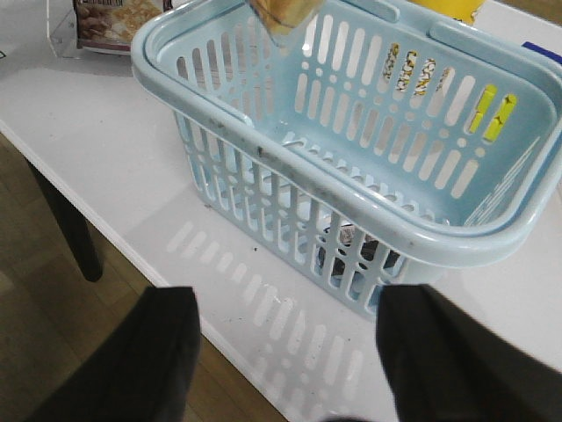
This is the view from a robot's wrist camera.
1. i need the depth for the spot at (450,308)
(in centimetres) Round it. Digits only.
10
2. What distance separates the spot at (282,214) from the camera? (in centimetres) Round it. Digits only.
36
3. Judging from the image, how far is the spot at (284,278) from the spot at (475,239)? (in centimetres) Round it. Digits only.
22
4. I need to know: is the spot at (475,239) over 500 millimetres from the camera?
no
